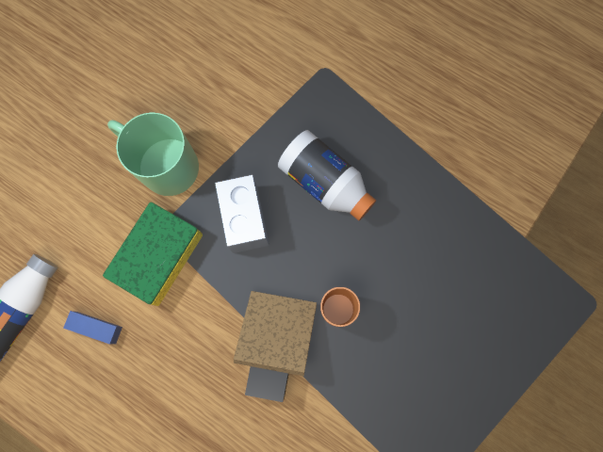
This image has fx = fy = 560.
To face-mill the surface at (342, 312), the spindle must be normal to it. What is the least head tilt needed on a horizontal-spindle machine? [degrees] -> 90
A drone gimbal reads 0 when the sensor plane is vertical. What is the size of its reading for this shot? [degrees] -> 78
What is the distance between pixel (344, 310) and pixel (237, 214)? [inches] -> 6.3
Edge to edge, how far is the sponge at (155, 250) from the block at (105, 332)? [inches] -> 1.5
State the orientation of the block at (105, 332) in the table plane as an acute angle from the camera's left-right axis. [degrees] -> 18
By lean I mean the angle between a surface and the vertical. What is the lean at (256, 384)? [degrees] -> 90
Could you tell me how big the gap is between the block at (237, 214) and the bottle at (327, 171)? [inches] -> 1.2
